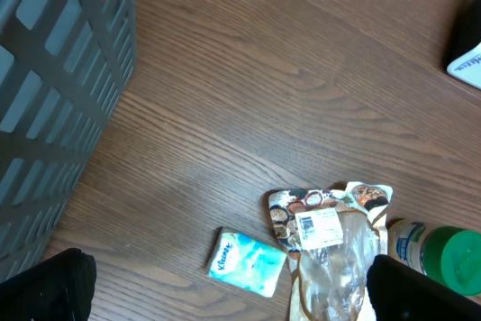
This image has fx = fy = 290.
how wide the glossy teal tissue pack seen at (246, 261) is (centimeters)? Around 5 centimeters, I'd say.
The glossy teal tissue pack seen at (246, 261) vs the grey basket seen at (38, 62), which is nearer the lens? the grey basket
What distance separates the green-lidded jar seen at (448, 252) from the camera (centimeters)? Depth: 29 centimeters.
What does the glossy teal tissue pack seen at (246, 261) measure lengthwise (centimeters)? It measures roughly 7 centimeters.
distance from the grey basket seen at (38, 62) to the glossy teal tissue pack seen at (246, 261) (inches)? Somewhere around 10 inches.
